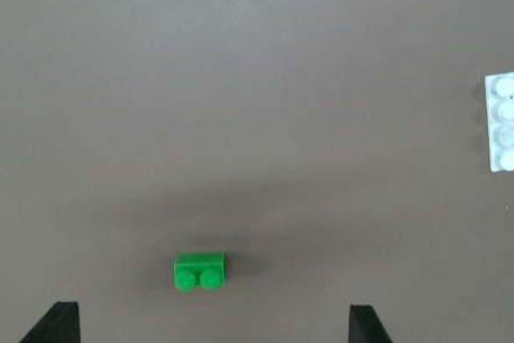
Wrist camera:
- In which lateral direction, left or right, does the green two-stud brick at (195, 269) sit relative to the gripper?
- left
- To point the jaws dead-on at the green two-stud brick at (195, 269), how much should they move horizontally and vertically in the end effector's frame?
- left: 2.0 in, then down: 5.2 in
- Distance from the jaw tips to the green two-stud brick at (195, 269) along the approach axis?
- about 15.5 in
